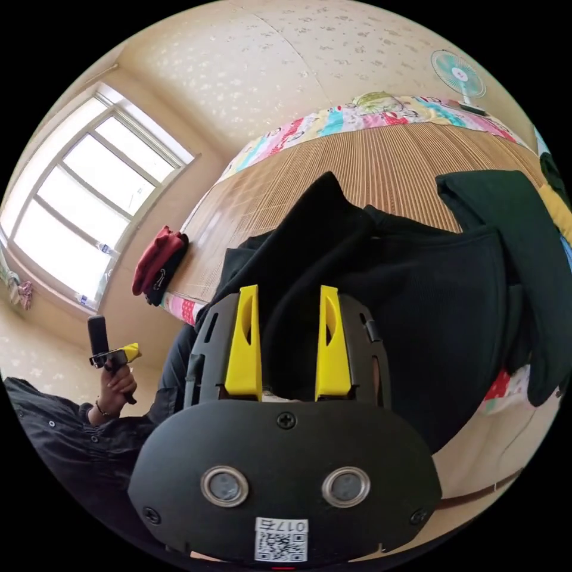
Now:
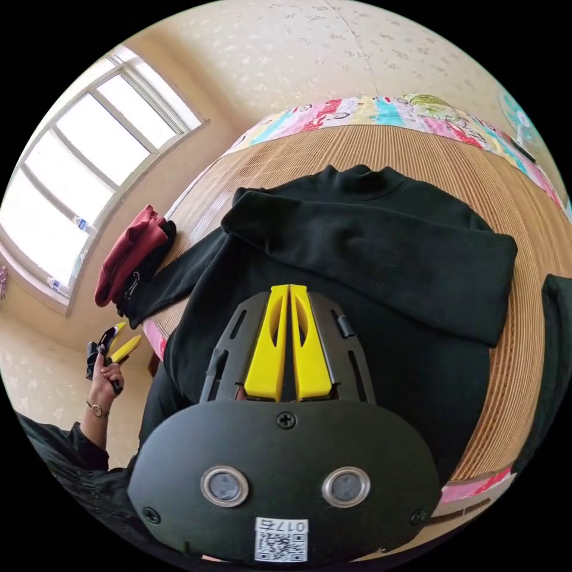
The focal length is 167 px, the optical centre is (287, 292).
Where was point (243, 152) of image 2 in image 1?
[231, 179]
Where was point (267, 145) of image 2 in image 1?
[247, 171]
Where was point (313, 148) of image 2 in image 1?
[272, 169]
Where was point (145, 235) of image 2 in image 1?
[167, 244]
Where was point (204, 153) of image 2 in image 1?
[201, 182]
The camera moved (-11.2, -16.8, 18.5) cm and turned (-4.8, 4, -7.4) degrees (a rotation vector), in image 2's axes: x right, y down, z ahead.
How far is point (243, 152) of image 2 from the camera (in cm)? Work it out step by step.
Match in image 1: (231, 179)
Lens distortion: too large to triangulate
Estimated depth ≈ 64.0 cm
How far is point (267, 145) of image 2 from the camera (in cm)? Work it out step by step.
Match in image 1: (247, 171)
Lens distortion: too large to triangulate
Estimated depth ≈ 55.9 cm
